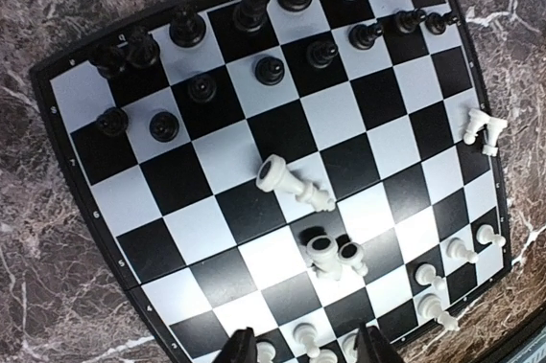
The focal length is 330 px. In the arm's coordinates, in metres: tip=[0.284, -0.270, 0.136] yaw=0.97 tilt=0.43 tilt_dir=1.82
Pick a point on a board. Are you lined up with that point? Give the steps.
Board: pixel (326, 113)
Where the gripper would land: (256, 247)
Offset right in the image ≈ 0.041 m
Offset up in the image ≈ 0.075 m
Image right, in the arm's axes = (cos(yaw), sin(yaw)) = (cos(0.97), sin(0.97)) = (0.565, 0.825)
Image up, in the arm's axes = (-sin(yaw), cos(yaw)) = (-0.825, 0.565)
Move = offset right · image right + offset up · image up = 0.041 · (0.565, 0.825) + 0.075 · (-0.825, 0.565) = (-0.039, 0.076) m
Target = tip + move = (0.284, -0.270) + (-0.039, 0.076) = (0.245, -0.194) m
Distance to move = √((-0.039)² + 0.076²) = 0.085 m
Lined up (within 0.02 m)? 0.085 ≥ 0.02, so no
